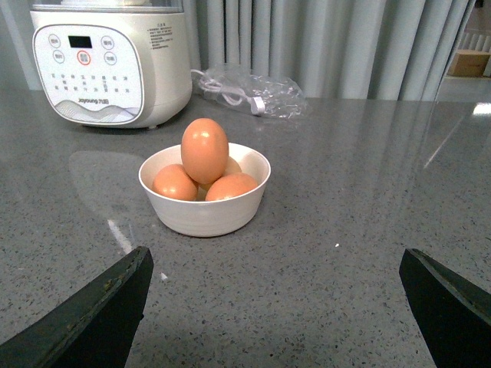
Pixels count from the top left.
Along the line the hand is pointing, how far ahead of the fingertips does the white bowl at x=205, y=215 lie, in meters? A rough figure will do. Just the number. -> 0.12
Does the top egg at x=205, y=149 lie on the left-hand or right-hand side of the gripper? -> left
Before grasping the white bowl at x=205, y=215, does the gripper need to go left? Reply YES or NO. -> YES.
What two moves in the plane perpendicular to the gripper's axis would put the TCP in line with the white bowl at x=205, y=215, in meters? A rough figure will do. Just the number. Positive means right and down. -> -0.04, 0.07
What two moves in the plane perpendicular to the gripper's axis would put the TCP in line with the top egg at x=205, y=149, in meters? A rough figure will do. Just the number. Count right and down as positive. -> -0.04, 0.03
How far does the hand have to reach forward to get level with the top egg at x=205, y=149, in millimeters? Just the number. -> 165
